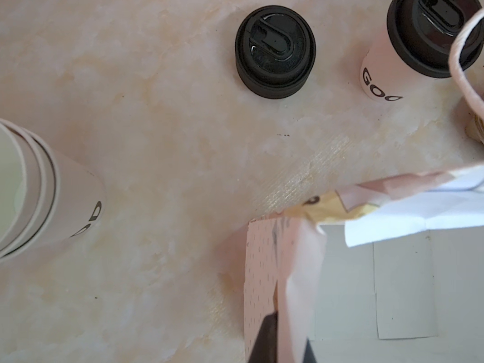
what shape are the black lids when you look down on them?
they're round.
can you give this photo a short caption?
paper bag and takeaway cups on a marbled surface
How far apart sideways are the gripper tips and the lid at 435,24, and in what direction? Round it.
right by 13 centimeters
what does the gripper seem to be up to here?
handling an open paper bag
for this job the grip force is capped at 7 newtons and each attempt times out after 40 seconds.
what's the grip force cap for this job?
7 newtons
